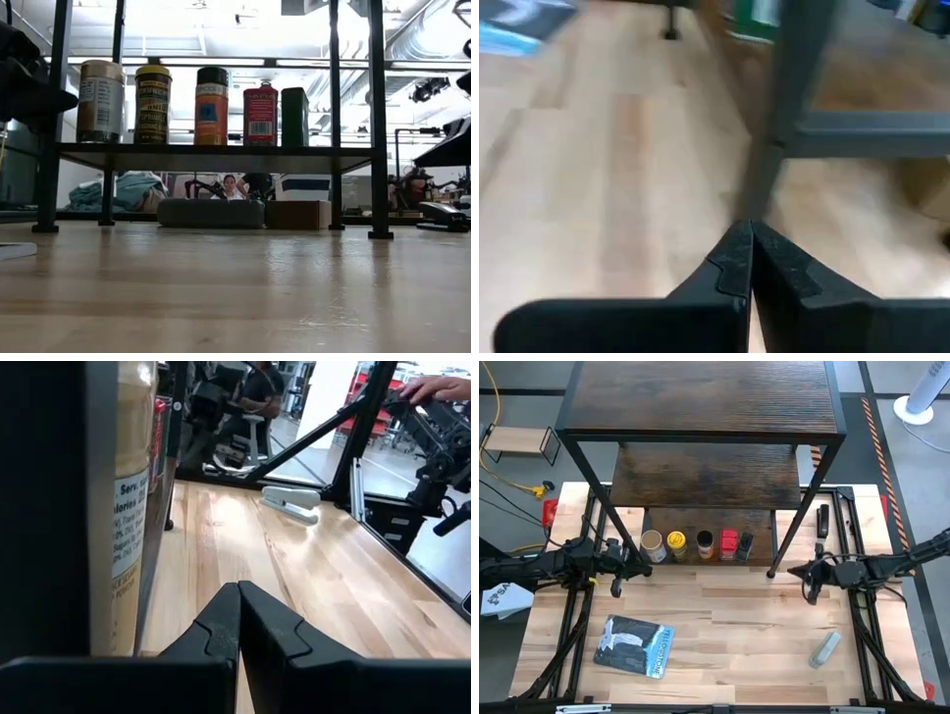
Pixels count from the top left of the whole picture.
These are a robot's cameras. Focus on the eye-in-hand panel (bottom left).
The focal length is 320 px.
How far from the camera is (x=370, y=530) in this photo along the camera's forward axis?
669mm

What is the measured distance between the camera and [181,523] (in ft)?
1.682

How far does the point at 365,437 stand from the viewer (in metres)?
0.739

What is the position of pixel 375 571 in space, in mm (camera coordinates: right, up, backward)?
(214, -53, -502)

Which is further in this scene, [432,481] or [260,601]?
[432,481]

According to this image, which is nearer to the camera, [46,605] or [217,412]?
[46,605]

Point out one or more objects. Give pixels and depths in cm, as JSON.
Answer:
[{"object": "dark shelf post", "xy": [2, 509], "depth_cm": 5.2}]

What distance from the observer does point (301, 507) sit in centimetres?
66.7

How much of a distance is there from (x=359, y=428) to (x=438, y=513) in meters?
0.328

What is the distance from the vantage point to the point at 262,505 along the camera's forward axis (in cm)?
67.4

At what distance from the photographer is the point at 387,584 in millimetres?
476

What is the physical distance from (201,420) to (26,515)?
1.646 feet

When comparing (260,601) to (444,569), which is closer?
(260,601)

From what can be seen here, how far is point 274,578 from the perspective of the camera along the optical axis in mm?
424

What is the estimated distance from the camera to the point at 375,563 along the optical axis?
0.531 meters

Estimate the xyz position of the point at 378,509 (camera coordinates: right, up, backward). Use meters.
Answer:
(0.356, 0.070, -0.827)

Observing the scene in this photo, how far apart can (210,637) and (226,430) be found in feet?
1.677

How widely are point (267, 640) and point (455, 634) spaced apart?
42.1cm
